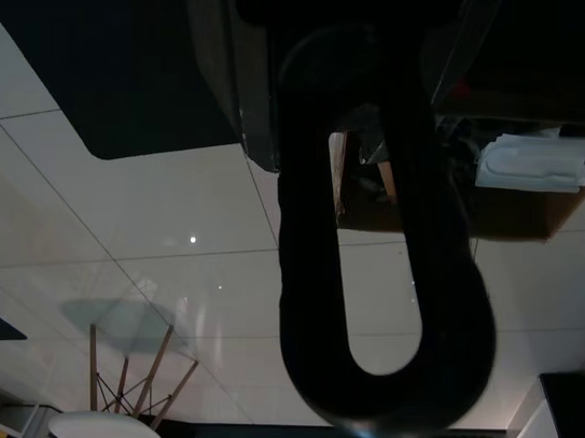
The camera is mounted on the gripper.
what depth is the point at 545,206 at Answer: 920 mm
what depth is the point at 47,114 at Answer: 904 mm
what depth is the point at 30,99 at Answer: 880 mm
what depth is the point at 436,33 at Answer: 64 mm
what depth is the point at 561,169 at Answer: 791 mm
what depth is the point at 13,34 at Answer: 775 mm
